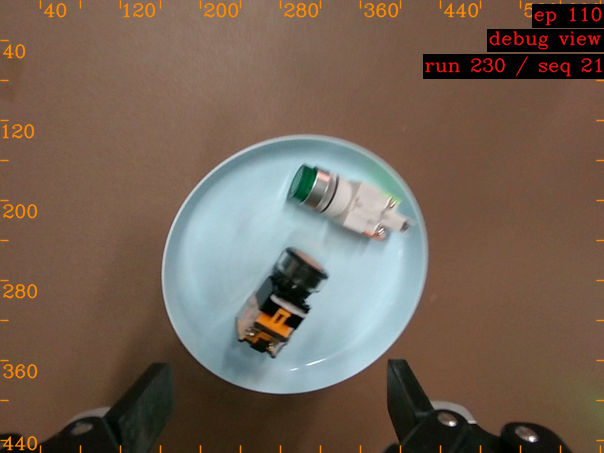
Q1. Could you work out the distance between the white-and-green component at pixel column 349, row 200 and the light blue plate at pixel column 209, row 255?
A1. 10.1 centimeters

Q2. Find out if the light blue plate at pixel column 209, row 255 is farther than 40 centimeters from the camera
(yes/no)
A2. no

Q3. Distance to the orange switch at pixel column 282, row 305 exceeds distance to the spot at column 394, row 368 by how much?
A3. 9.3 centimeters

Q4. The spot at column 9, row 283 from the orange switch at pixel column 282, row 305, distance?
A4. 16.8 centimeters

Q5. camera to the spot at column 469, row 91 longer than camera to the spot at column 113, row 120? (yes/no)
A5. yes

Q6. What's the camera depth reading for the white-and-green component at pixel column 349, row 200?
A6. 23.2 centimeters

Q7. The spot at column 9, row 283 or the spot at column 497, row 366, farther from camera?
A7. the spot at column 497, row 366

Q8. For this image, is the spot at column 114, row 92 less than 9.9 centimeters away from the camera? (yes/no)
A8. no

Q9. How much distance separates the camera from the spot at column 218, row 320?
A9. 25.8 centimeters

